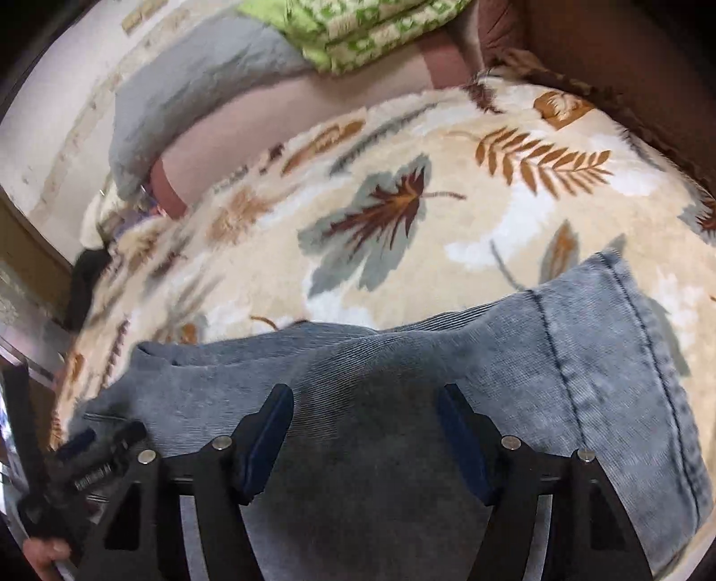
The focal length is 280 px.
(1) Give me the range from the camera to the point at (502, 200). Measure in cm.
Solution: About 18.9 cm
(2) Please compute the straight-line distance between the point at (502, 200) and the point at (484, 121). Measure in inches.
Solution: About 6.9 in
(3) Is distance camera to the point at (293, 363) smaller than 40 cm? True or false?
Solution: True
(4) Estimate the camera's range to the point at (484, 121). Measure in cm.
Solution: About 27.6 cm
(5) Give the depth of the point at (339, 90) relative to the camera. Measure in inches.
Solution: About 17.2 in
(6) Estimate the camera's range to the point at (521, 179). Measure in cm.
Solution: About 19.6 cm
